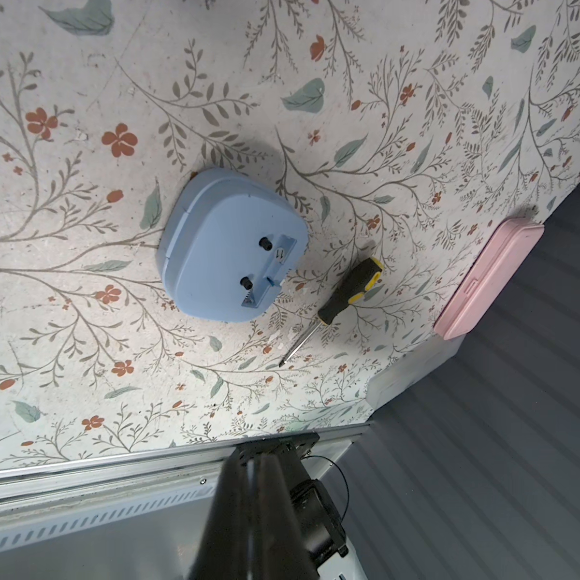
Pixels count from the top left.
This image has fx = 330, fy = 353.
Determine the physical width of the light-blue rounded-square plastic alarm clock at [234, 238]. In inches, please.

Approx. 3.5 in

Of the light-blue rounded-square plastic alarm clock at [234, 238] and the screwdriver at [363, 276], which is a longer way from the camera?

The screwdriver

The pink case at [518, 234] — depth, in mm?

Approx. 442 mm

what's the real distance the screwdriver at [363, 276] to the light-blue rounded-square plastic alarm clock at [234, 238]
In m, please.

Approx. 0.182 m

